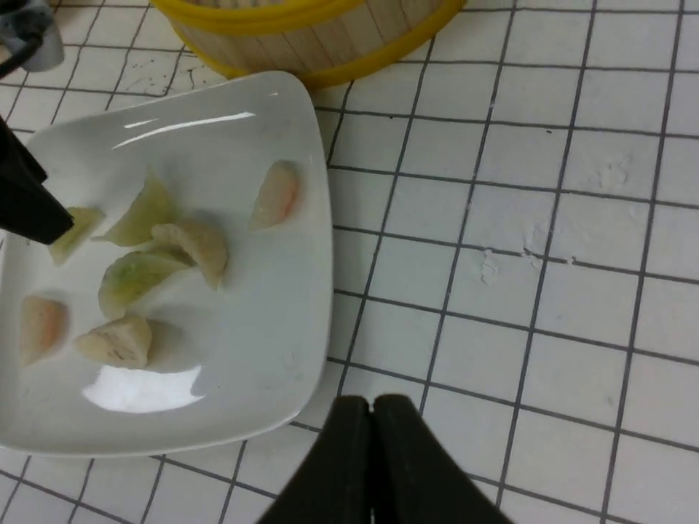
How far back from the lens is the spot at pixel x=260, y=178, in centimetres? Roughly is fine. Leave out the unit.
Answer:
42
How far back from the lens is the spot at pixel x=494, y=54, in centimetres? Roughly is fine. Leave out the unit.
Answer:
40
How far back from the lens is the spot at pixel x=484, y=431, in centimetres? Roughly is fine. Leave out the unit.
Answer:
33
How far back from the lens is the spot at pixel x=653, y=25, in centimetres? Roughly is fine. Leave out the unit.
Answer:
38
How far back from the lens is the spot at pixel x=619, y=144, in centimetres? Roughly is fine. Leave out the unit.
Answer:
36
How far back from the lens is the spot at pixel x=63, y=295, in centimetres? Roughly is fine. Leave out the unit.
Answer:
45
